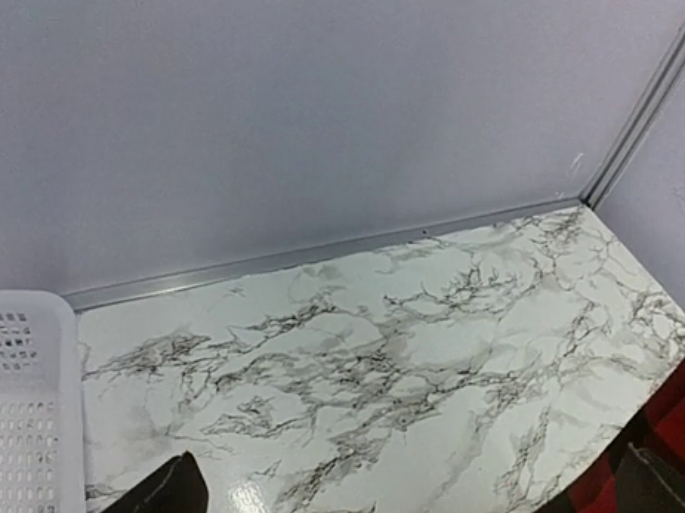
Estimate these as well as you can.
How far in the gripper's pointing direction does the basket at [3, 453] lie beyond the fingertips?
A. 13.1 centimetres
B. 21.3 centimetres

A

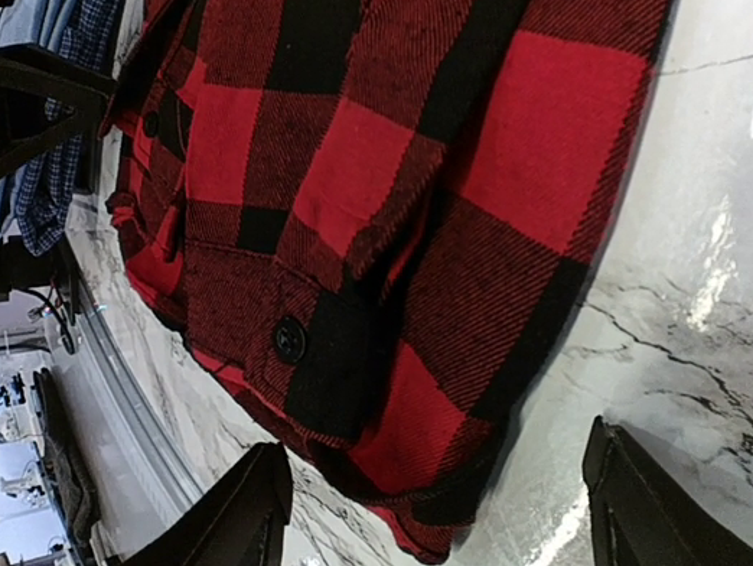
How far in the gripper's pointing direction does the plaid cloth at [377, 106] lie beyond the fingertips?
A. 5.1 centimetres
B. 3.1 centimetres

A

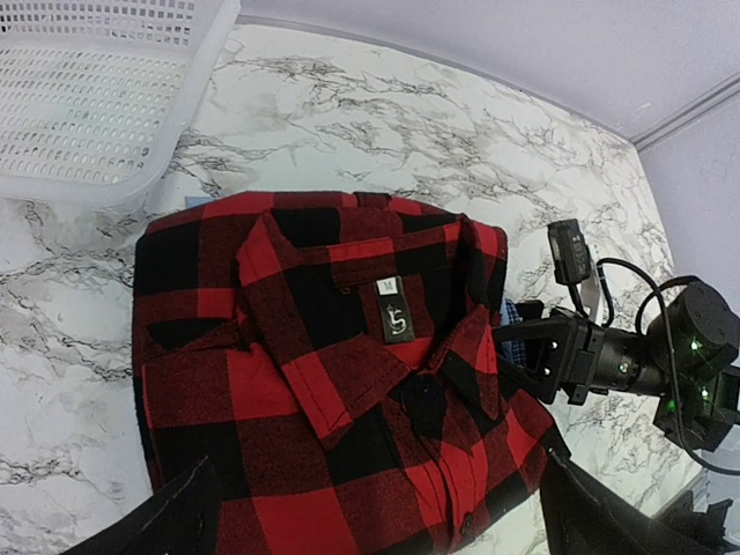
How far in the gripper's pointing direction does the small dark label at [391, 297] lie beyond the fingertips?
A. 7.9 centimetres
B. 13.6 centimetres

B

